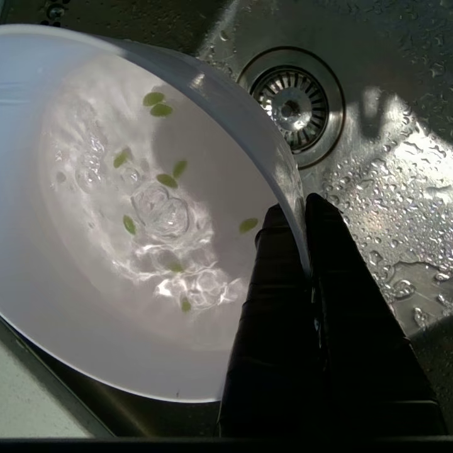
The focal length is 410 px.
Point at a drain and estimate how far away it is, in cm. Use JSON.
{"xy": [287, 79], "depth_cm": 37.5}
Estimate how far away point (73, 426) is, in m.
0.36
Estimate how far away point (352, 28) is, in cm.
33.8
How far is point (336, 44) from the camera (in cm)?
34.7
